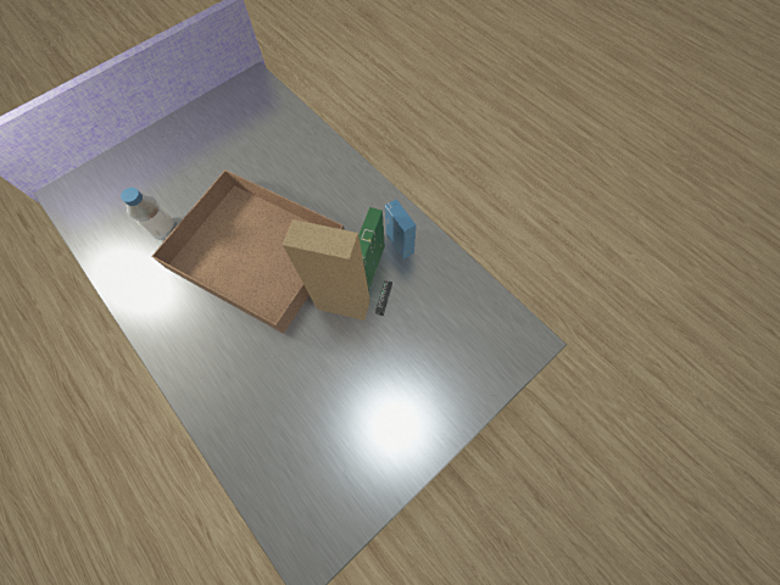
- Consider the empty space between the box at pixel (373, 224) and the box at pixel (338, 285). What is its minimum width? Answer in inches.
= 0.7
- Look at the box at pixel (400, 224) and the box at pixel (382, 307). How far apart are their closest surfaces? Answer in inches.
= 2.3
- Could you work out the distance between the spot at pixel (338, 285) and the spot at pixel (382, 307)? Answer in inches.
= 5.4
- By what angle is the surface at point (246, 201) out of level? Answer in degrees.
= 0
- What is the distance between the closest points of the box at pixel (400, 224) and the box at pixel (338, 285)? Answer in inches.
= 4.1
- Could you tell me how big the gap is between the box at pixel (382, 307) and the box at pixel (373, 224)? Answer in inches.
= 0.9
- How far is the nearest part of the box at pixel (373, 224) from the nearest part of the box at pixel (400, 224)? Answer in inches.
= 0.6
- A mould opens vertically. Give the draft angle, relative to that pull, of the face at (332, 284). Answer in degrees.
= 0
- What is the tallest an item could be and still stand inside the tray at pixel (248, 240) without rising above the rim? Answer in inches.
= 1.8
